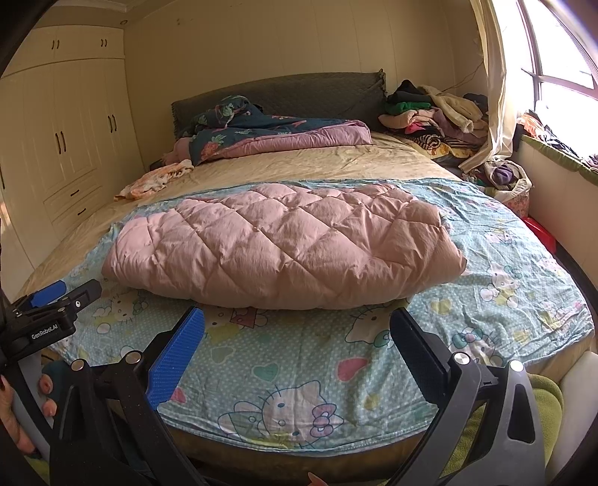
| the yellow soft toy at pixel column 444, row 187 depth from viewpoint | not visible |
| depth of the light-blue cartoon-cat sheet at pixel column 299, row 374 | 23.1 cm |
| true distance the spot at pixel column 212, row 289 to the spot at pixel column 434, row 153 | 177.1 cm |
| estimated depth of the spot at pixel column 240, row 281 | 26.7 cm |
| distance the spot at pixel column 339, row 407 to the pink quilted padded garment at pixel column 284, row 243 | 20.3 cm |
